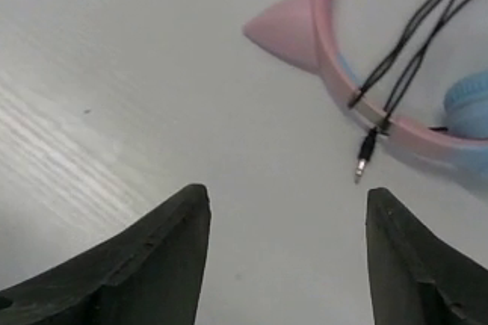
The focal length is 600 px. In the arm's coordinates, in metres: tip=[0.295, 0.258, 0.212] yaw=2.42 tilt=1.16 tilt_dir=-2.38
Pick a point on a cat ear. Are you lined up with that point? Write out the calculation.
Cat ear: pixel (283, 29)
Spot straight below the gripper: (228, 252)
Offset right in the picture ≈ 0.026 m
Offset up in the picture ≈ 0.132 m
Picture right, in the arm's axes = (cos(yaw), sin(yaw)) = (cos(2.42), sin(2.42)) = (-0.751, 0.661)
Picture up, in the arm's axes = (-sin(yaw), cos(yaw)) = (-0.661, -0.751)
Move = offset right × picture right + offset up × picture up = 0.026 × (-0.751, 0.661) + 0.132 × (-0.661, -0.751) = (-0.107, -0.082) m
Goal = tip + move = (0.295, 0.258) + (-0.107, -0.082) = (0.188, 0.176) m
Distance to move = √((-0.107)² + (-0.082)²) = 0.135 m
Lined up (within 0.02 m)? 0.135 ≥ 0.02, so no
